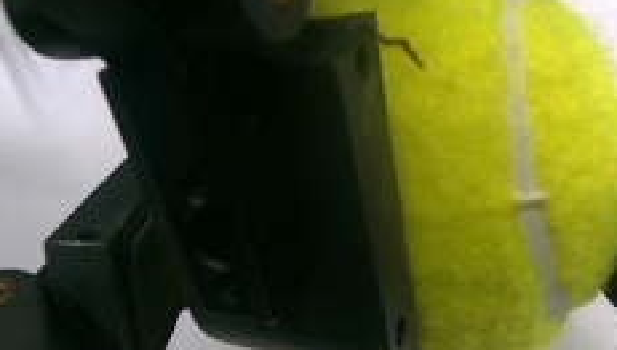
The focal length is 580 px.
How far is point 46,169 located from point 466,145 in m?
0.194

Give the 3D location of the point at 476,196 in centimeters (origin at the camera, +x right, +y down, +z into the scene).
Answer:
(1.6, 0.2, 5.5)

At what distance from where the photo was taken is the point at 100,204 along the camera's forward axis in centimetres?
7.7

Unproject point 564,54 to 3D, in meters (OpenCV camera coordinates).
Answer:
(0.026, -0.012, 0.058)

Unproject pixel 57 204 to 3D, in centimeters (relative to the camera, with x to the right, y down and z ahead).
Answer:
(-8.4, 1.0, 20.1)

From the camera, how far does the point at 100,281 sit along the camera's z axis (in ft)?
0.226

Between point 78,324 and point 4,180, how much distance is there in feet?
0.533

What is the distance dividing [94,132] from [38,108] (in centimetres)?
3.3

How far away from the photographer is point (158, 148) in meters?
0.051

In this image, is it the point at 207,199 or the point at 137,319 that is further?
the point at 137,319

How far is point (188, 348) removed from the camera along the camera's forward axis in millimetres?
158

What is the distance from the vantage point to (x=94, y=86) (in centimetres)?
25.2

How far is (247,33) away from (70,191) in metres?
0.183

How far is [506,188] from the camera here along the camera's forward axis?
55 mm

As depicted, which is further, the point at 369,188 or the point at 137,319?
the point at 137,319

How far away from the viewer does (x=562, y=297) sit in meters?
0.063

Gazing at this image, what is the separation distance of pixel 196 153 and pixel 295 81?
11 millimetres

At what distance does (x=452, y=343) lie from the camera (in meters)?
0.060

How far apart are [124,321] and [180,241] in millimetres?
22

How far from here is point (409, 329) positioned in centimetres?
6.0
